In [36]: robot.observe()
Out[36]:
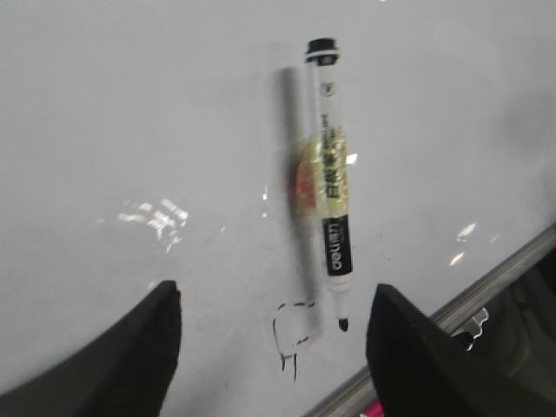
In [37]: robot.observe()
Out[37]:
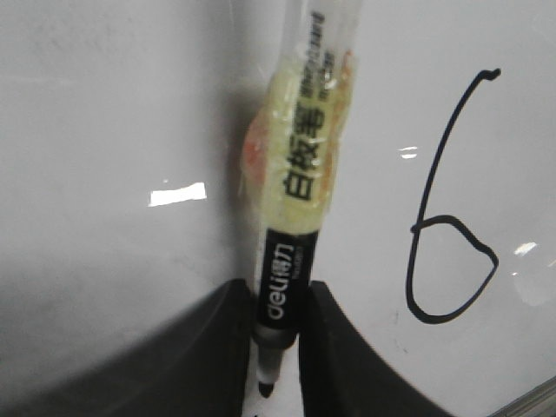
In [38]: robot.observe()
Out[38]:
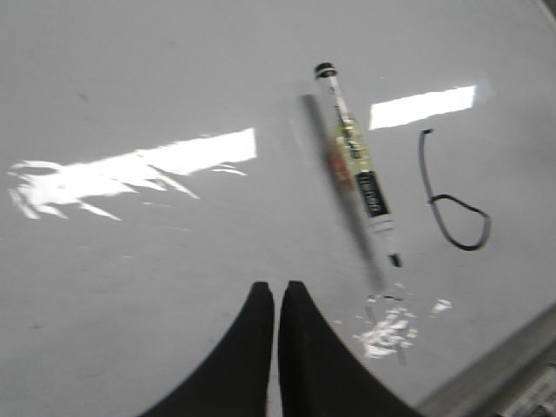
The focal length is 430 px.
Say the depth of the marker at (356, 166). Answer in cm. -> 27.4
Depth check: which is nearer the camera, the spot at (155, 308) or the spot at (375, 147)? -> spot at (155, 308)
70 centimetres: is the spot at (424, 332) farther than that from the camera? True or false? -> False.
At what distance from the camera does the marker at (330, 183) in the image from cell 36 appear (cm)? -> 20.4
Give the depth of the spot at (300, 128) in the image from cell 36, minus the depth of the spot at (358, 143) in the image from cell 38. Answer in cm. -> -5.3
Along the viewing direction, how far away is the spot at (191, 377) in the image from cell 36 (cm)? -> 20.0
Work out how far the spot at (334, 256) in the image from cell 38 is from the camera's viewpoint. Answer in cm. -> 26.6
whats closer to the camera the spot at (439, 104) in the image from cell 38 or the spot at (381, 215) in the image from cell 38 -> spot at (381, 215) in the image from cell 38
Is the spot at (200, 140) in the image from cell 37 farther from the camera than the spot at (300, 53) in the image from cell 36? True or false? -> False.
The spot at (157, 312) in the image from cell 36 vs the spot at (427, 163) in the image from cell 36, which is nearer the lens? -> spot at (157, 312) in the image from cell 36
